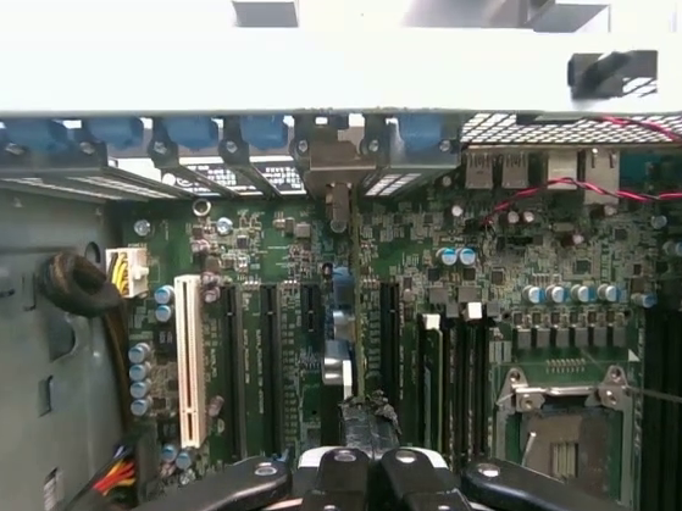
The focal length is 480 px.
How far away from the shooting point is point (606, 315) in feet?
0.834

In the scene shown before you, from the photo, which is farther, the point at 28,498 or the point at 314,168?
the point at 28,498

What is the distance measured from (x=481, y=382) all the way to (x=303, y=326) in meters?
0.099

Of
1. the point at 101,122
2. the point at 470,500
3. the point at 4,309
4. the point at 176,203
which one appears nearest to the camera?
the point at 470,500

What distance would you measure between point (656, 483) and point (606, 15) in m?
0.261

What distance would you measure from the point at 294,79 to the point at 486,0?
0.706ft

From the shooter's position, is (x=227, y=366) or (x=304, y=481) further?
(x=227, y=366)

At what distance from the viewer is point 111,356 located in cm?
24.4

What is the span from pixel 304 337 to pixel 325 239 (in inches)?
2.05

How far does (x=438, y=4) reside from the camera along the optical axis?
0.263 metres

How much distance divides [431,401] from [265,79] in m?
0.188

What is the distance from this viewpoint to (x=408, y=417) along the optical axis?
0.251 m

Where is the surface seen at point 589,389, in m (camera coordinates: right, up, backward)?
(0.133, -0.072, -0.252)

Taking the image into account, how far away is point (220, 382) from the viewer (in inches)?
9.79

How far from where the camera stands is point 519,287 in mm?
253

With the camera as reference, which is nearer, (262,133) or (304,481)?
(304,481)

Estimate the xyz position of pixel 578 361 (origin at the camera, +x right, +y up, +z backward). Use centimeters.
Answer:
(12.8, -5.7, -25.5)

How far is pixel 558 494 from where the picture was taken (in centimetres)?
9.0

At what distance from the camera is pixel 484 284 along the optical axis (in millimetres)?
252

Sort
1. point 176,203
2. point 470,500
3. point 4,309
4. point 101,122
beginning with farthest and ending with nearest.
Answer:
point 176,203
point 4,309
point 101,122
point 470,500

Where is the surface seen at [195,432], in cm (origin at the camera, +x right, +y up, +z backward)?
(-7.3, -8.9, -23.7)

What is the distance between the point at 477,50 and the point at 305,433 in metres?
0.210

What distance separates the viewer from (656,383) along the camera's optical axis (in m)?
0.256
